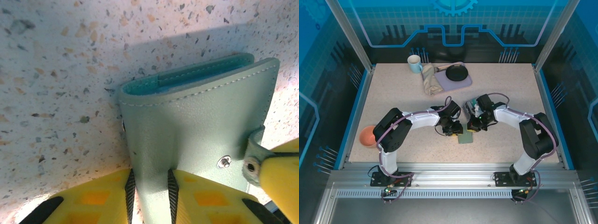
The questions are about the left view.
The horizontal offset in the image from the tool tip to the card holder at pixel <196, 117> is 1.8 cm right.
